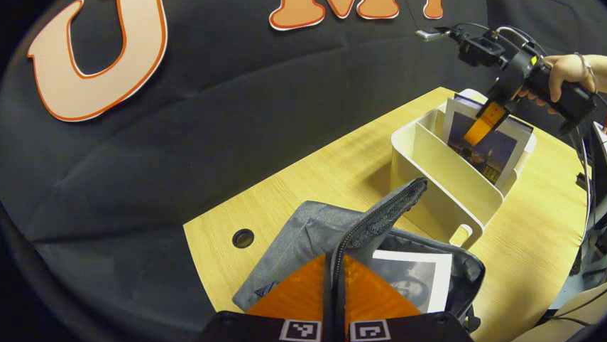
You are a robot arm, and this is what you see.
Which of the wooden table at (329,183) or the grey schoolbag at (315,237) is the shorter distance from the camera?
The grey schoolbag
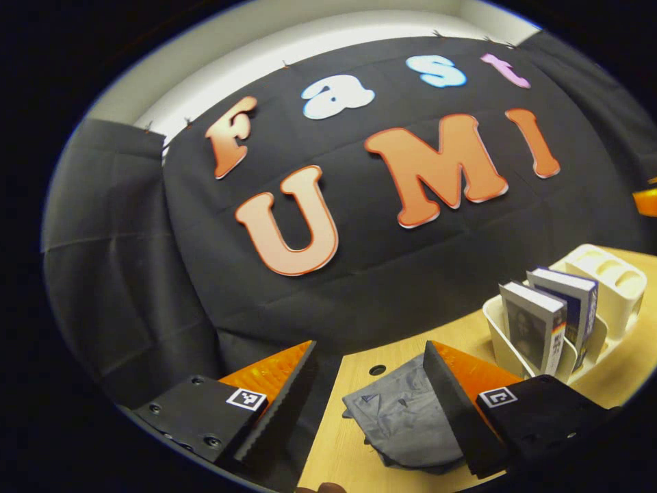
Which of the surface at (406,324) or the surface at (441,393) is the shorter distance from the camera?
The surface at (441,393)
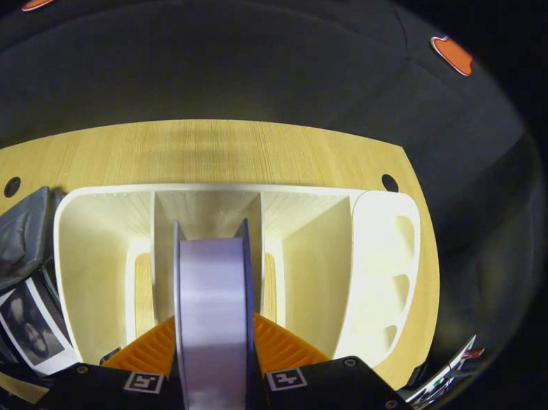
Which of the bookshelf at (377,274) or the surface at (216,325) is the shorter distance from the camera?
The surface at (216,325)
